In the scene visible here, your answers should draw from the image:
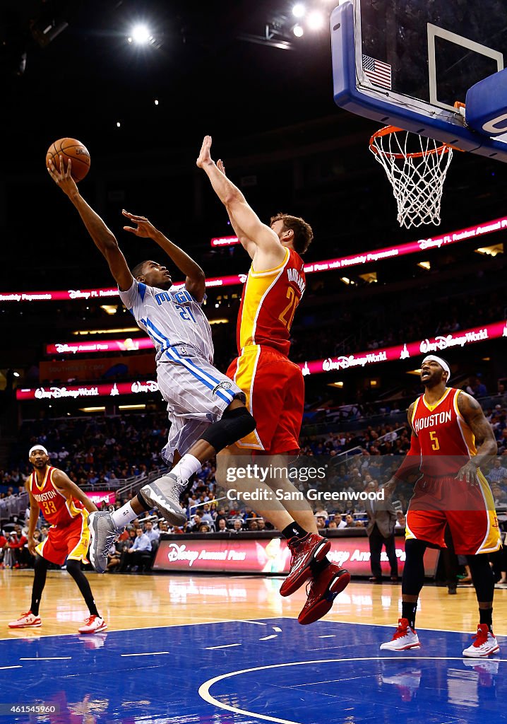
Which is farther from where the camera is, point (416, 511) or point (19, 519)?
point (19, 519)

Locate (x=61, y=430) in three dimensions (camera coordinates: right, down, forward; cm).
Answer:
(-913, 323, 3569)

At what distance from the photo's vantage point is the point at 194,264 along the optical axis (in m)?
4.77

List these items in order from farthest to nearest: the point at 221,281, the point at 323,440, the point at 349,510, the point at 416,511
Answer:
the point at 221,281, the point at 323,440, the point at 349,510, the point at 416,511

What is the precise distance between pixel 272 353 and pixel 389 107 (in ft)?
6.37

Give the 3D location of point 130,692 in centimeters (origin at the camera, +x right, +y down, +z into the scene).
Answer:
(-87, 233, 532)

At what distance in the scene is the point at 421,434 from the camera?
6898 mm

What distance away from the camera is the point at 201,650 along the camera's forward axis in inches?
281

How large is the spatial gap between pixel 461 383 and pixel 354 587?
56.7ft

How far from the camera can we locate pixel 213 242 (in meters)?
38.2

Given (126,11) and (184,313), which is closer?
(184,313)

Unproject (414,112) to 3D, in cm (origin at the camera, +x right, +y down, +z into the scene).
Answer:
(112, -173, 521)

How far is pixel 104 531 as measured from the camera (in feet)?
13.0

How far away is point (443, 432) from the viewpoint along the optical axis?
6.78 metres

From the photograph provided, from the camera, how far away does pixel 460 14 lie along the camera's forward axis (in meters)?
5.71

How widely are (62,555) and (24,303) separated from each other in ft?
109

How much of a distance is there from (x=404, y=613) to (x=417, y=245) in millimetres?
27361

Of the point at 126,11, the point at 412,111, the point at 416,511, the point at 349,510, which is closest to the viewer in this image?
the point at 412,111

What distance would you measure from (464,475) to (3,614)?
23.3ft

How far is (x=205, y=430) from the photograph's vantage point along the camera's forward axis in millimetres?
4352

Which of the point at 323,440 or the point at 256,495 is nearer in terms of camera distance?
the point at 256,495

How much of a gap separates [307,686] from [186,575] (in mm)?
12371

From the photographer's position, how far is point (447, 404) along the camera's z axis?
22.3 ft
